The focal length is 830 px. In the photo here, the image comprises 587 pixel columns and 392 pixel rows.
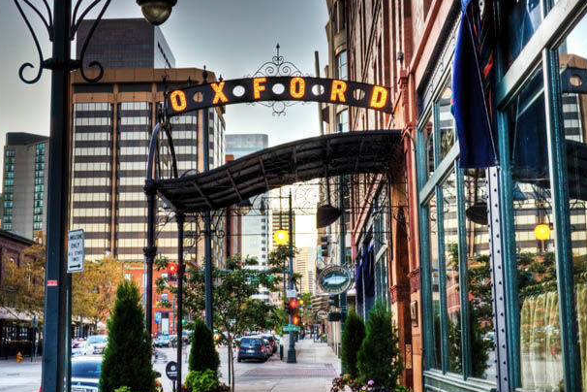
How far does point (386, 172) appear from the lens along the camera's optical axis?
18.1 meters

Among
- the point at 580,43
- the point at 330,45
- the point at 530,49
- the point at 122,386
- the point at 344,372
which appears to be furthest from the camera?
the point at 330,45

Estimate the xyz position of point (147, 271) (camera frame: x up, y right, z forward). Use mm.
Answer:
(-1489, -2890, 16355)

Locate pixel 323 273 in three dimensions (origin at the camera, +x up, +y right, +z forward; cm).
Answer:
(-223, 85, 2419)

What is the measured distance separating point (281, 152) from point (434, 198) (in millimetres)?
4887

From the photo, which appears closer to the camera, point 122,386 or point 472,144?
point 472,144

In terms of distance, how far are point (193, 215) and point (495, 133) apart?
40.0 ft

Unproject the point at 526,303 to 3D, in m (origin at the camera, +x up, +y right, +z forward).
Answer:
(-0.98, 2.14, 7.77)

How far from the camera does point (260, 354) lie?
52.9 m

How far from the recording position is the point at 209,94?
17296mm

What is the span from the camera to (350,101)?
16912 millimetres

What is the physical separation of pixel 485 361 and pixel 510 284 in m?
1.47

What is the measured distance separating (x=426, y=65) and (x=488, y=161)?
4925 mm

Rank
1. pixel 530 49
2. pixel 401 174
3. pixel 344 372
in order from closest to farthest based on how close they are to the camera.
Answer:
pixel 530 49, pixel 401 174, pixel 344 372

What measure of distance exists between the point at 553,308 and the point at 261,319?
19.3 m

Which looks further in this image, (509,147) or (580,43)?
(509,147)

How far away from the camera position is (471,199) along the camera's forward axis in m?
9.84

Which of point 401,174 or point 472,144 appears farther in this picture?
point 401,174

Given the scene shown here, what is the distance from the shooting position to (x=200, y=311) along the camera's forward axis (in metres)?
26.4

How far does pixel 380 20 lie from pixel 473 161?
1444 cm

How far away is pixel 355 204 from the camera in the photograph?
30.1m

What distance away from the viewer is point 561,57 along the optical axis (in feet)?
21.7

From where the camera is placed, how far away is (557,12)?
653 centimetres
